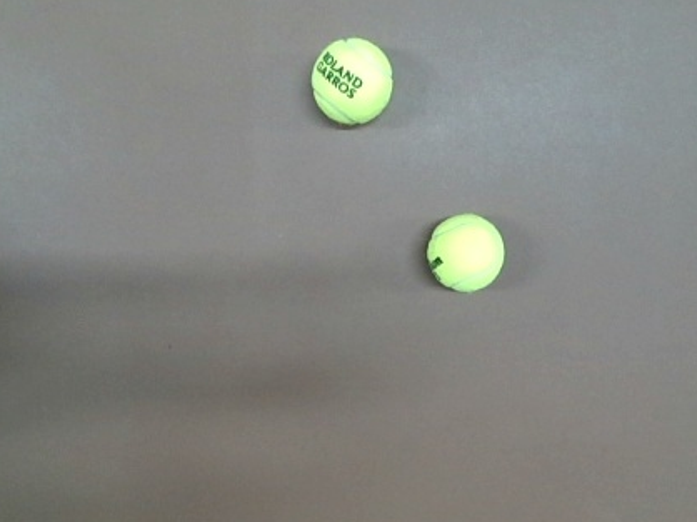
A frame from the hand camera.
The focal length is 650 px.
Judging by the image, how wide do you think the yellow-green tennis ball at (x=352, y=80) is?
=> 6.7 cm
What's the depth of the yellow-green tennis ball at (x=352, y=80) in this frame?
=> 51.6 cm
